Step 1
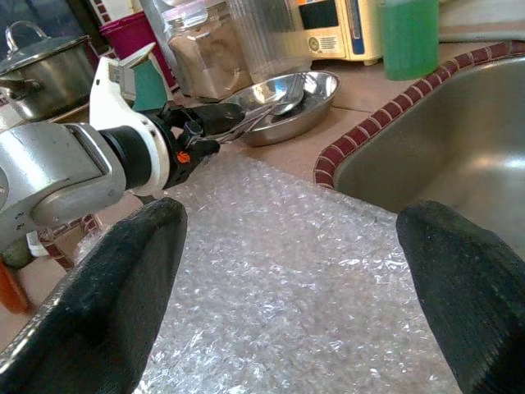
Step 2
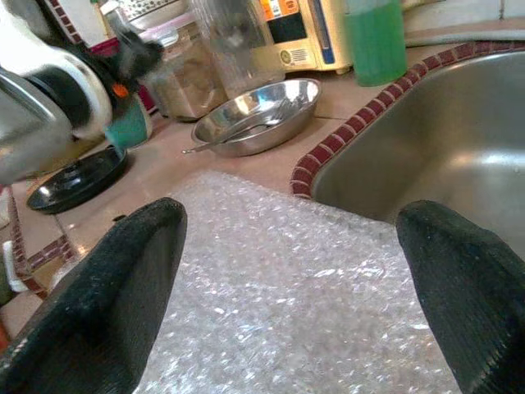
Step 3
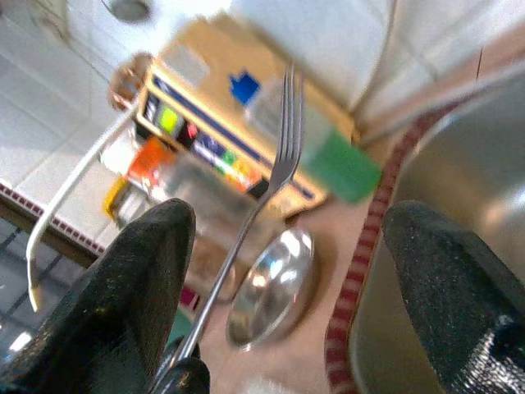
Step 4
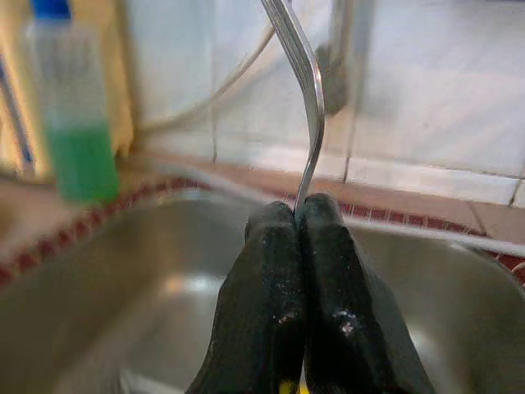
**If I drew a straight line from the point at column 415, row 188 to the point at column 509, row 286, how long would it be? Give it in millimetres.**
155 millimeters

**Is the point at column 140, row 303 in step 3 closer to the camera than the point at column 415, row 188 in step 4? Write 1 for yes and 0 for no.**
1

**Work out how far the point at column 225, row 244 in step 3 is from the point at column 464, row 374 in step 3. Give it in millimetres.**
453 millimeters

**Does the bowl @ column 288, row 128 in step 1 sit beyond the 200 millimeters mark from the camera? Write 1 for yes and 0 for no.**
1

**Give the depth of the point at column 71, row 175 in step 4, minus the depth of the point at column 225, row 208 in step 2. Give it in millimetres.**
77 millimeters

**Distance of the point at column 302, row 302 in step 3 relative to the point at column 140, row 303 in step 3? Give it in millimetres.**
290 millimeters

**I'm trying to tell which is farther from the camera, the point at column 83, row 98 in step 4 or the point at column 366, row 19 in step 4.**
the point at column 366, row 19 in step 4

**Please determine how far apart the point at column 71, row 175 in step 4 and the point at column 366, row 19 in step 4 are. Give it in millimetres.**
350 millimeters

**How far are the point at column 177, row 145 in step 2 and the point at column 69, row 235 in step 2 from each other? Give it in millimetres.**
184 millimeters

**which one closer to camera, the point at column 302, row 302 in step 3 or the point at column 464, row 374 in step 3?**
the point at column 464, row 374 in step 3

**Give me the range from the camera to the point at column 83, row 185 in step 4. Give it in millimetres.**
337 millimeters

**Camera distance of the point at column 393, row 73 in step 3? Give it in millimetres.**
438 millimeters

